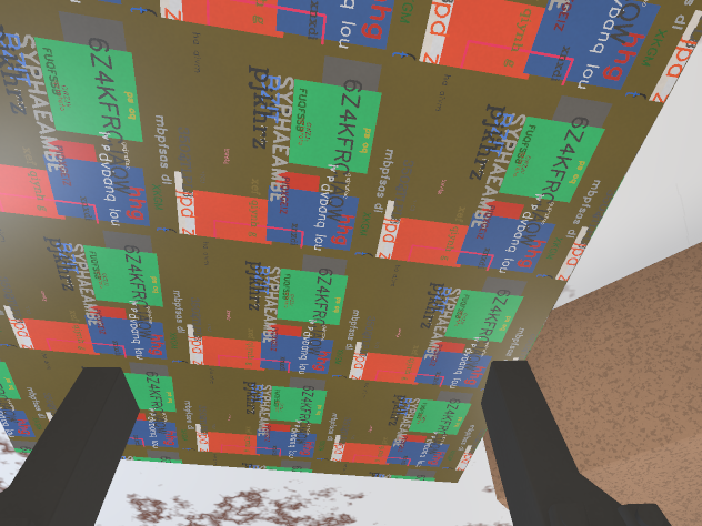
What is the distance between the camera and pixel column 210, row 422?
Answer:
200 mm
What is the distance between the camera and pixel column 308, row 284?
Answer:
154 mm
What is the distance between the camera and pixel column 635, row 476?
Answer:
197 mm
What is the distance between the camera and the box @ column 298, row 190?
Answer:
134 mm
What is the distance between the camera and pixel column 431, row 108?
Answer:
119 mm
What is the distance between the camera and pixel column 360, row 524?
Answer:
415 mm
